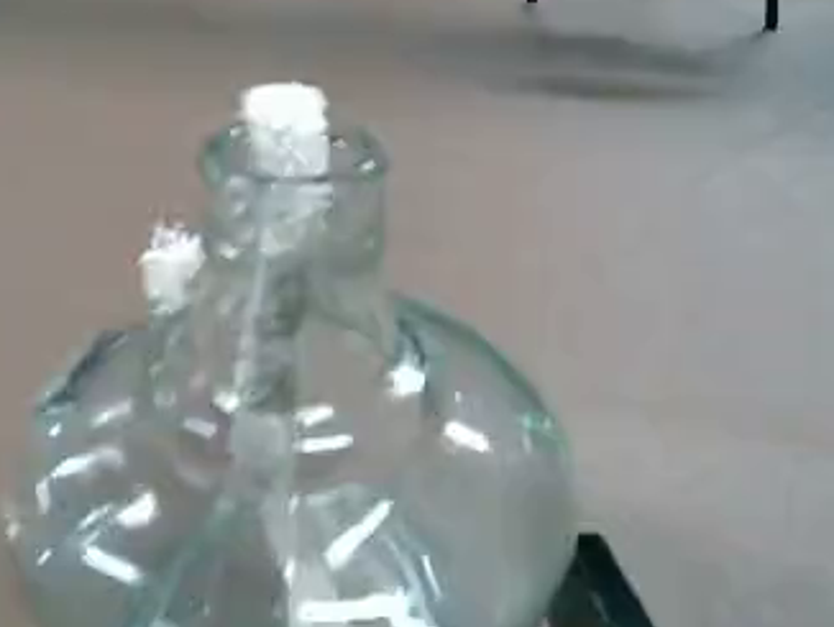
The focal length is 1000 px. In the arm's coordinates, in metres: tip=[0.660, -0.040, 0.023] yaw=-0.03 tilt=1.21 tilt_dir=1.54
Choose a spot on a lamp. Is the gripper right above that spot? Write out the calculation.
Lamp: at (300, 541)
Spot straight below the gripper: (264, 543)
Error right in the image ≈ 0.008 m
Error up in the image ≈ -0.029 m
Image right, in the arm's axes = (cos(yaw), sin(yaw)) = (cos(-0.03), sin(-0.03)) = (1.000, -0.030)
Image up, in the arm's axes = (-sin(yaw), cos(yaw)) = (0.030, 1.000)
Move = error right * image right + error up * image up = 0.008 * (1.000, -0.030) + (-0.029) * (0.030, 1.000) = (0.007, -0.029) m
Goal = tip + move = (0.660, -0.040) + (0.007, -0.029) = (0.667, -0.069) m
Length of the move = sqrt(0.007^2 + (-0.029)^2) = 0.030 m
Lined up (within 0.02 m)? 0.030 >= 0.02, so no
